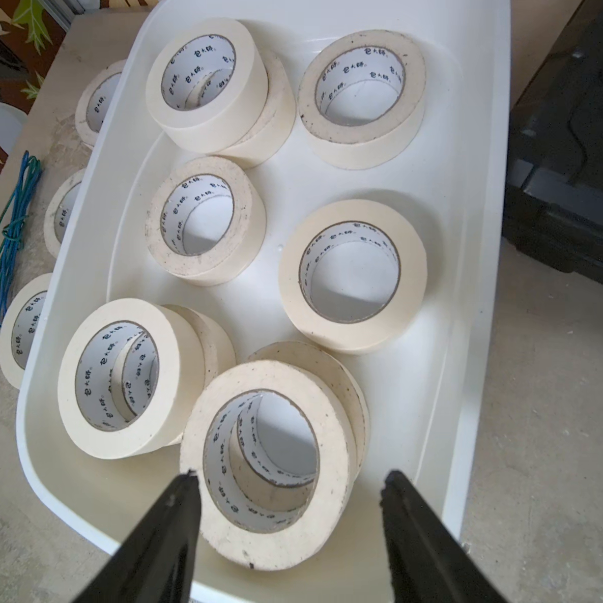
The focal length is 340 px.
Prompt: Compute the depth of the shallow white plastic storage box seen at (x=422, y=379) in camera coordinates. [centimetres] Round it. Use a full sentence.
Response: The shallow white plastic storage box seen at (x=422, y=379) has a depth from the camera of 27 centimetres.

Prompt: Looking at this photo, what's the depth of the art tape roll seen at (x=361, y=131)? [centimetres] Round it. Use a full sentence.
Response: The art tape roll seen at (x=361, y=131) lies at roughly 30 centimetres from the camera.

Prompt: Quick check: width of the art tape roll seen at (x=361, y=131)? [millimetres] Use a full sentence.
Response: The real width of the art tape roll seen at (x=361, y=131) is roughly 110 millimetres.

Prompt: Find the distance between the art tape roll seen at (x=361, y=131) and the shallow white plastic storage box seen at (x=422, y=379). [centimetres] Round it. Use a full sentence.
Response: distance from the art tape roll seen at (x=361, y=131) to the shallow white plastic storage box seen at (x=422, y=379) is roughly 20 centimetres

